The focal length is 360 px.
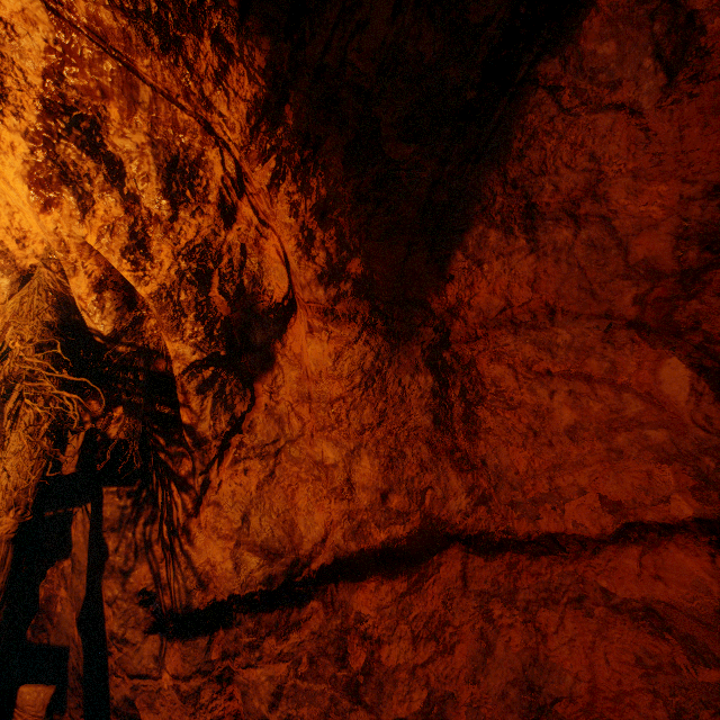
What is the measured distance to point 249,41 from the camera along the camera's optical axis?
1241 millimetres

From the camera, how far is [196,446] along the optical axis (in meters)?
1.91

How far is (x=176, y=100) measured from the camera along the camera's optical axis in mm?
1458

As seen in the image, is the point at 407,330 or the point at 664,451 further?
the point at 407,330

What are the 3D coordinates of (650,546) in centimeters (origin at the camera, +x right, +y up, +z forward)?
(104, -67, 129)

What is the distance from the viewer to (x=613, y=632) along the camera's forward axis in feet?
4.30

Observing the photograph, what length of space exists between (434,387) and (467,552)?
0.71 metres

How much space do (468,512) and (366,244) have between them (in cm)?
126

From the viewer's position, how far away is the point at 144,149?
1710 millimetres

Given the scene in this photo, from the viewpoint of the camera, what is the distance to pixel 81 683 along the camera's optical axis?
246cm

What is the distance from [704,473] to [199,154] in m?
2.42

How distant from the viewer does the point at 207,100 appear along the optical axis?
4.45 feet

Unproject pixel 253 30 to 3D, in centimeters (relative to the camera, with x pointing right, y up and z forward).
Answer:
(-36, 112, 123)

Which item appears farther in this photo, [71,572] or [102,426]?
[71,572]

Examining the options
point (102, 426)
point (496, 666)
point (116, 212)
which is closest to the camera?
point (496, 666)

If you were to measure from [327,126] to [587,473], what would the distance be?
68.0 inches

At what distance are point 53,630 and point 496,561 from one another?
3338 mm

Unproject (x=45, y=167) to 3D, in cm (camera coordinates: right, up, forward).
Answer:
(-141, 87, 161)

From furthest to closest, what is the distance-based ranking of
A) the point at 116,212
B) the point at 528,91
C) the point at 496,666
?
the point at 116,212, the point at 528,91, the point at 496,666

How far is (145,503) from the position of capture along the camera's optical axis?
2322 millimetres

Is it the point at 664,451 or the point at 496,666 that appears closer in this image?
the point at 664,451

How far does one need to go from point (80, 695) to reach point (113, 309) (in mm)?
2665

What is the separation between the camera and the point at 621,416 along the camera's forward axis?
4.57ft
